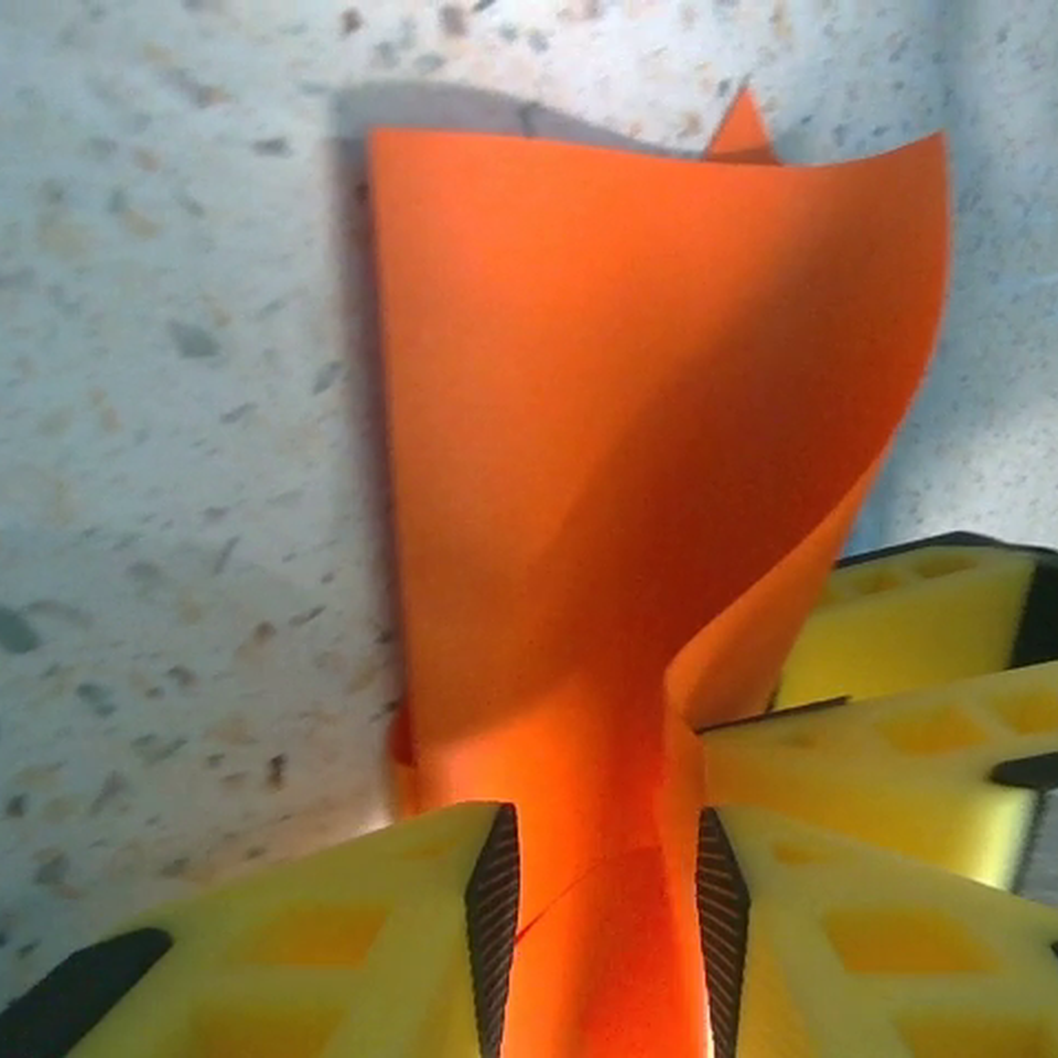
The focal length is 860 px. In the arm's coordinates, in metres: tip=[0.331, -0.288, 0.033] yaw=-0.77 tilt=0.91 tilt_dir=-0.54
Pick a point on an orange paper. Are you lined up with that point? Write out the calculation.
Orange paper: at (653, 358)
Going straight down, the gripper lands at: (493, 783)
Error right in the picture ≈ 0.028 m
Error up in the picture ≈ 0.048 m
Picture right, in the arm's axes = (cos(yaw), sin(yaw)) = (cos(-0.77), sin(-0.77)) = (0.718, -0.696)
Picture up, in the arm's axes = (-sin(yaw), cos(yaw)) = (0.696, 0.718)
Move = error right * picture right + error up * picture up = 0.028 * (0.718, -0.696) + 0.048 * (0.696, 0.718) = (0.054, 0.015) m
Goal = tip + move = (0.331, -0.288) + (0.054, 0.015) = (0.385, -0.273) m
Distance to move = sqrt(0.054^2 + 0.015^2) = 0.056 m
Lined up (within 0.02 m)? 0.056 >= 0.02, so no
